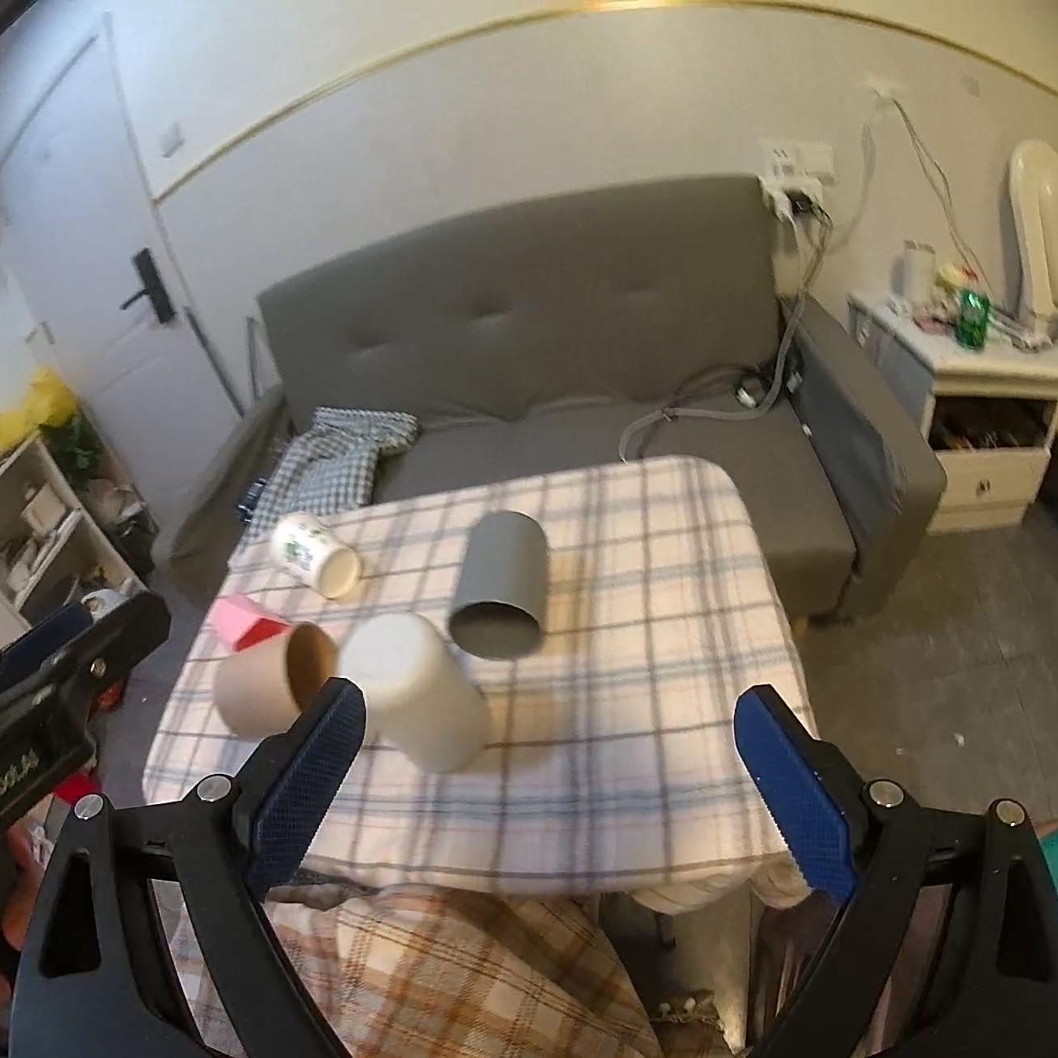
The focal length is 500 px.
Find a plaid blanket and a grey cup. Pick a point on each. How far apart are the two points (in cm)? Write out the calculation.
Plaid blanket: pixel (328, 468), depth ≈ 94.8 cm
Grey cup: pixel (518, 560), depth ≈ 36.0 cm
Gap across the image ≈ 46.7 cm
Depth gap = 94.8 - 36.0 = 58.8 cm
Straight-line distance = √(gap across the image² + depth gap²) = √(46.7² + 58.8²) = 75.1 cm
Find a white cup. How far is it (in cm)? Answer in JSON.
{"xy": [305, 548], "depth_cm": 43.9}
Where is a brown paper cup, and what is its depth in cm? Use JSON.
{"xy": [264, 684], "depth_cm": 30.2}
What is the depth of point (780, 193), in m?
0.731
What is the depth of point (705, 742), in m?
0.292
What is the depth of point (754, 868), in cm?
23.0
